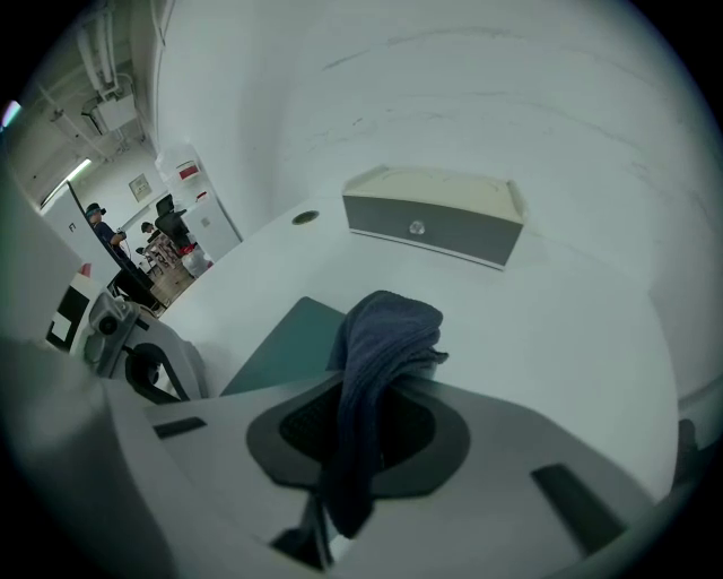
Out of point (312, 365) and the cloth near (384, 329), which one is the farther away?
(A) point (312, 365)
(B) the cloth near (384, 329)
A

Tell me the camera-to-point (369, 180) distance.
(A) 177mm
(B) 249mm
B

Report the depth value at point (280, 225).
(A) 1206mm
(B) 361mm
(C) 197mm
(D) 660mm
B

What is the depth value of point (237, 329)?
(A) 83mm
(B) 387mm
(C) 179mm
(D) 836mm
C

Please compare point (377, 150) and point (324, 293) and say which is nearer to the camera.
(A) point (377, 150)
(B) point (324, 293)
B

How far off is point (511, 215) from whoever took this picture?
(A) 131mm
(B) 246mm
A

